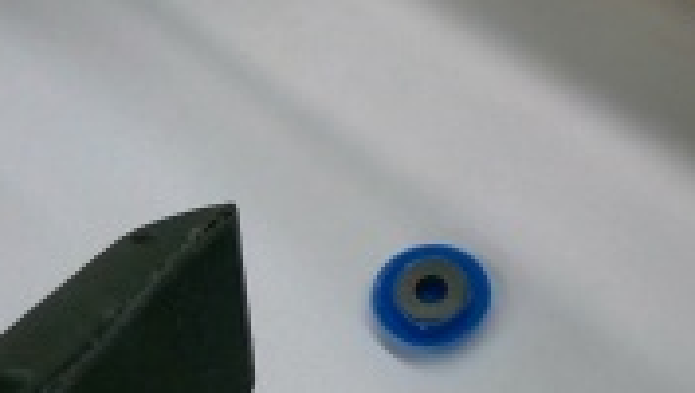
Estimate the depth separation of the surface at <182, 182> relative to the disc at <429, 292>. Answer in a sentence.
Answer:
That's about 3.9 centimeters.
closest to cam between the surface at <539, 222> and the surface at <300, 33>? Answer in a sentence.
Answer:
The closer one is the surface at <539, 222>.
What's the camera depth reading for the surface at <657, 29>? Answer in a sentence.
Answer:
The surface at <657, 29> sits about 25.6 centimeters away.
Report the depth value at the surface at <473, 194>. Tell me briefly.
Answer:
Estimated at 23.0 centimeters.
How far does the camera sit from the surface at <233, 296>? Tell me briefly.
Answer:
Estimated at 9.6 centimeters.
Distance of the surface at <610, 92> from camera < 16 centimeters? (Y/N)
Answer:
N
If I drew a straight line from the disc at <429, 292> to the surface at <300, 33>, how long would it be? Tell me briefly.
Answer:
10.7 centimeters or so.
